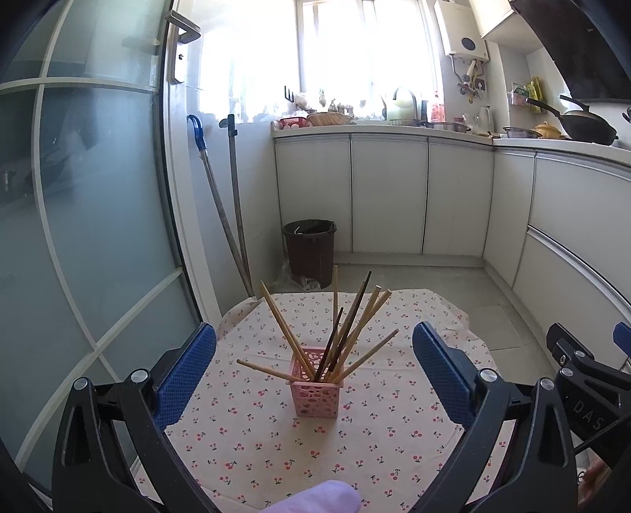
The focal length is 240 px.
<question>What's the range from the camera to the pink perforated holder at pixel (316, 399)? Measure in millimeters.</question>
<answer>Relative to the camera, the pink perforated holder at pixel (316, 399) sits at a depth of 308 mm.</answer>
<question>depth from camera for the cherry-print cloth at pixel (394, 426)
Measure in millimeters.</question>
<answer>The cherry-print cloth at pixel (394, 426) sits 297 mm from the camera.</answer>
<question>How far into the scene is the brown bin at pixel (310, 253), counting from the camera? Measure in millimeters.</question>
<answer>The brown bin at pixel (310, 253) sits 1089 mm from the camera.</answer>
<question>How far does the chopsticks at pixel (347, 329) lie from the point of view of this shot? Measure in millimeters.</question>
<answer>The depth of the chopsticks at pixel (347, 329) is 330 mm.</answer>
<question>Looking at this photo, what's the depth of the table at pixel (245, 434)? Measure in millimeters.</question>
<answer>In camera coordinates, the table at pixel (245, 434) has a depth of 296 mm.</answer>
